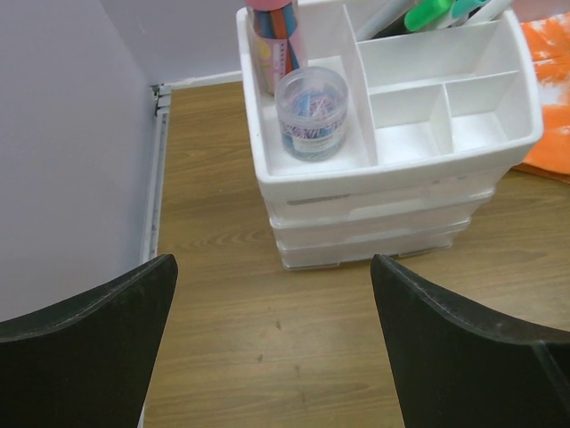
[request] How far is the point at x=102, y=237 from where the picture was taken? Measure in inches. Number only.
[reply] 18.4
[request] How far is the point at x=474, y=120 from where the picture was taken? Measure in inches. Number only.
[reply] 12.5
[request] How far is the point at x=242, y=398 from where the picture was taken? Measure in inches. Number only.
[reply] 16.6
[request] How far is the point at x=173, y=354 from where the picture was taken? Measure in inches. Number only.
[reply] 17.7
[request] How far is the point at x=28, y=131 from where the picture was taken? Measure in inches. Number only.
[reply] 14.0
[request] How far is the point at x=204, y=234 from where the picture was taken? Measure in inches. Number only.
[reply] 20.4
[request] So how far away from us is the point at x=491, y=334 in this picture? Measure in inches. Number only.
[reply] 2.6
